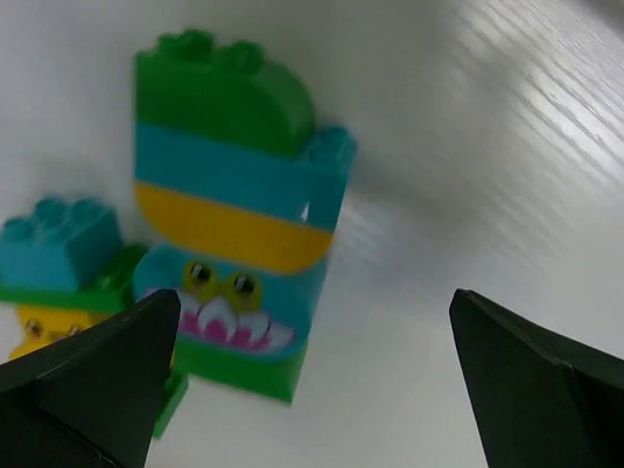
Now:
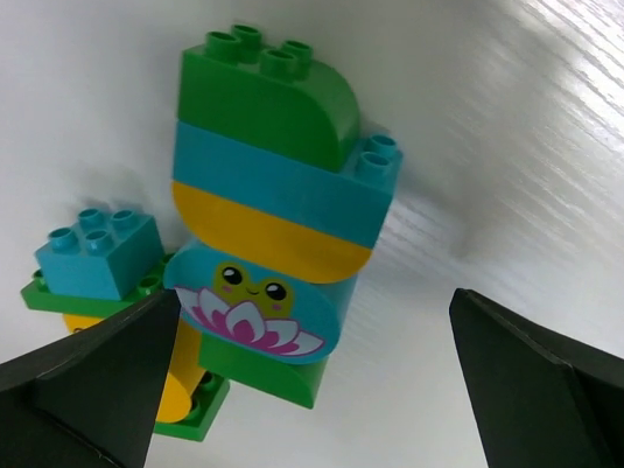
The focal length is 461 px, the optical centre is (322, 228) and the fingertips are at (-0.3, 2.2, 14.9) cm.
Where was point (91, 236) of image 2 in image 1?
[47, 226]
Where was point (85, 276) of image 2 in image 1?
[41, 266]
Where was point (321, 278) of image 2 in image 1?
[287, 268]
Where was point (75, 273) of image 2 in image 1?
[30, 264]
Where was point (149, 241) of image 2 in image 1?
[109, 231]
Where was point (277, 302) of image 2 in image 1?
[246, 296]
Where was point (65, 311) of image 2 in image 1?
[19, 302]
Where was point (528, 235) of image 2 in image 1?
[481, 226]
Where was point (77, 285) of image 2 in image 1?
[32, 276]
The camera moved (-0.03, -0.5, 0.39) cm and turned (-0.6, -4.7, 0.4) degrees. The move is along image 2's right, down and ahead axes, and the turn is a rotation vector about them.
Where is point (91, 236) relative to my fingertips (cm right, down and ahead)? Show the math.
Same point in image 1: (47, 226)
Lens distortion: small
Corrected for the turn = (47, 226) rotated by (0.6, 4.7, -0.4) degrees = (96, 223)
Disparity in y = 223 − 236 = -13 px
Pixels from centre = 223 − 228 = -5 px
Depth = (focal length × move down − pixels from centre × move ahead) ÷ disparity = (461 × (-0.5) − (-5) × 0.39) ÷ (-13) = (-230.5 − (-1.95)) ÷ (-13) = -228.55 ÷ (-13) = 17.6 cm
Right of the camera = (x − centre x) × depth ÷ focal length = (91 − 322) × 17.6 ÷ 461 = -8.8 cm
Down from the camera = (y − centre y) × depth ÷ focal length = (236 − 228) × 17.6 ÷ 461 = 0.3 cm
Offset = (right, down, depth) − fingertips = (-8.8, 0.3, 17.6) − (-0.3, 2.2, 14.9) = (-8.5, -1.9, 2.7) cm
Would the fingertips close on that exact spot? no
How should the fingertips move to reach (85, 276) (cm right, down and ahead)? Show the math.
Same point in image 1: (41, 266)
Lens distortion: small
Corrected for the turn = (41, 266) rotated by (0.6, 4.7, -0.4) degrees = (91, 261)
Disparity in y = 261 − 276 = -15 px
Pixels from centre = 261 − 228 = 33 px
Depth = (focal length × move down − pixels from centre × move ahead) ÷ disparity = (461 × (-0.5) − 33 × 0.39) ÷ (-15) = (-230.5 − 12.87) ÷ (-15) = -243.37 ÷ (-15) = 16.2 cm
Right of the camera = (x − centre x) × depth ÷ focal length = (85 − 322) × 16.2 ÷ 461 = -8.3 cm
Down from the camera = (y − centre y) × depth ÷ focal length = (276 − 228) × 16.2 ÷ 461 = 1.7 cm
Offset = (right, down, depth) − fingertips = (-8.3, 1.7, 16.2) − (-0.3, 2.2, 14.9) = (-8.0, -0.5, 1.3) cm
Would the fingertips close on that exact spot? no
